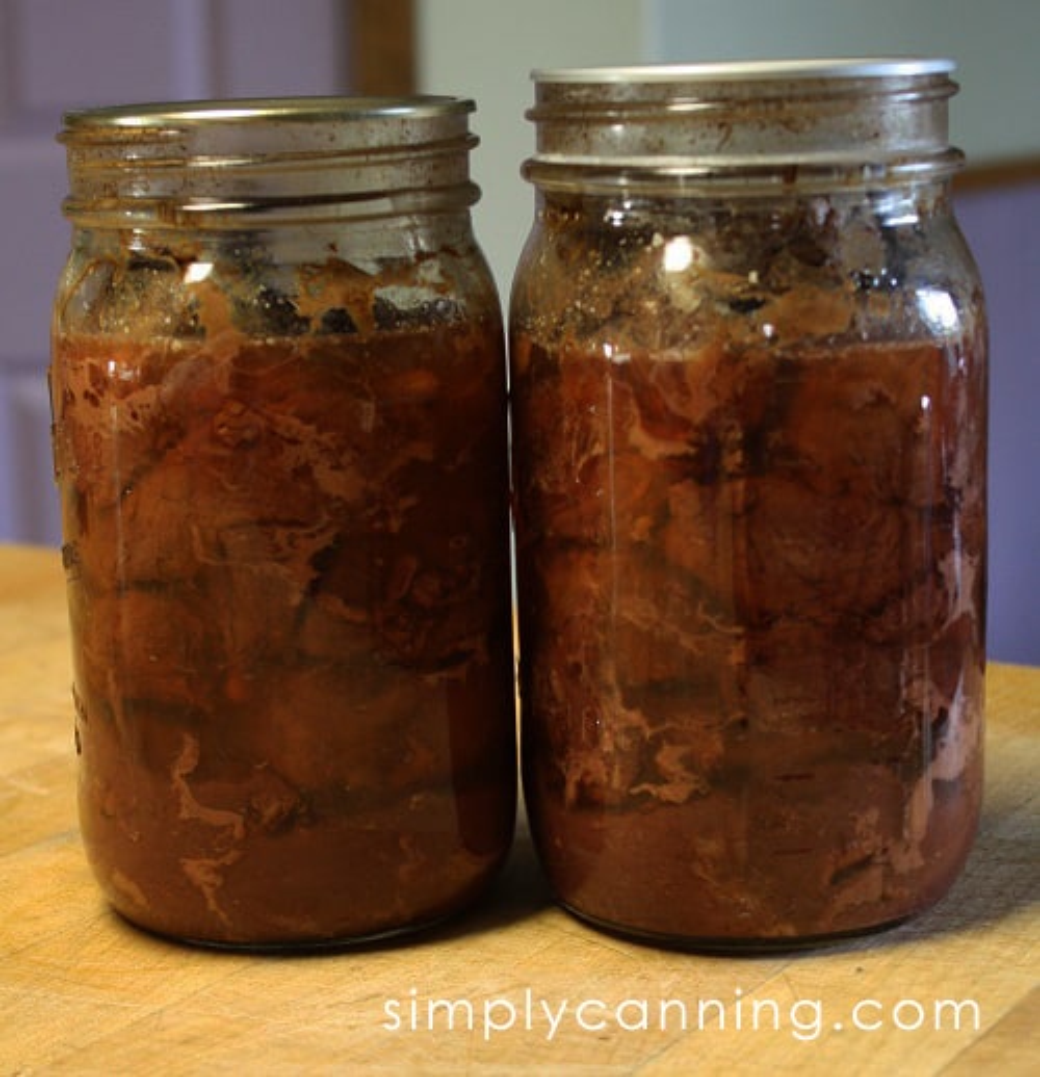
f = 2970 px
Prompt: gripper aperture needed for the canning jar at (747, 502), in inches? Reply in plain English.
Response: To grasp the canning jar at (747, 502), the gripper must open about 3.8 in.

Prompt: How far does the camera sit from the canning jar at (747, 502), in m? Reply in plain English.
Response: The range from the camera to the canning jar at (747, 502) is 0.598 m.

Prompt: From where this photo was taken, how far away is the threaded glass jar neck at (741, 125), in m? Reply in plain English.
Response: The z-distance from the camera to the threaded glass jar neck at (741, 125) is 0.586 m.

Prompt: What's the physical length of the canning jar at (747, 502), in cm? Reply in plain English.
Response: From one end to the other, the canning jar at (747, 502) is roughly 18.0 cm.

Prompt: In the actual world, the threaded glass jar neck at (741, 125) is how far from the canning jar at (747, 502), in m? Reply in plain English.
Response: The segment joining the threaded glass jar neck at (741, 125) and the canning jar at (747, 502) has a length of 0.075 m.

